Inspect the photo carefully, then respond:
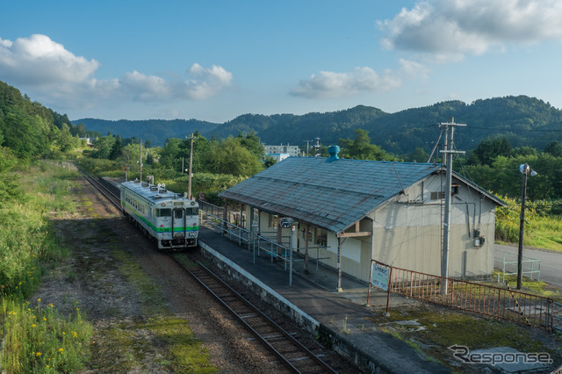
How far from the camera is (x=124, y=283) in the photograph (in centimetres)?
1686

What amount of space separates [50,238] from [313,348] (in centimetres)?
1810

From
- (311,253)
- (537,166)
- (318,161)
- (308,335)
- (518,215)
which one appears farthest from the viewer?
(537,166)

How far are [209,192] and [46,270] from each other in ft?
77.9

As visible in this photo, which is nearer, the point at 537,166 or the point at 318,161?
the point at 318,161

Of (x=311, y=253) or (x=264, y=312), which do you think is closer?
(x=264, y=312)

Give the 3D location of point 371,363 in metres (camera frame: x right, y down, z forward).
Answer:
(2.09, 4.10, 9.76)

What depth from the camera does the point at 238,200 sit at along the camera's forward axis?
77.1 ft

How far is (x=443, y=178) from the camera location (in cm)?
1638

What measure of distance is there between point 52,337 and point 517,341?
40.7 feet

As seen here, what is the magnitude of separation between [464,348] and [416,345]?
118cm

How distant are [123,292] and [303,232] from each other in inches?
327

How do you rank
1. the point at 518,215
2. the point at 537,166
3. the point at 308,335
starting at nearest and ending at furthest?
the point at 308,335
the point at 518,215
the point at 537,166

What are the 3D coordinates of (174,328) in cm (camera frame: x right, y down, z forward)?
(-318, 423, 1251)

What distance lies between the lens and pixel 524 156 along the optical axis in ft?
217

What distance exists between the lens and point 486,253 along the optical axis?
1728cm

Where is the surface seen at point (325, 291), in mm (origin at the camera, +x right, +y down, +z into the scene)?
(1598, 3750, 15109)

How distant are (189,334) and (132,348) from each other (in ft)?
5.35

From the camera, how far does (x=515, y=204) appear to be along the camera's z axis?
1318 inches

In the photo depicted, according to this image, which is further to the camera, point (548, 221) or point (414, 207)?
point (548, 221)

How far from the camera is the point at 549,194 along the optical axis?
175ft

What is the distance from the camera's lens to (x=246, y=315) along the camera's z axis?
1368cm

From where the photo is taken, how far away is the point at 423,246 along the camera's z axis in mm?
16141
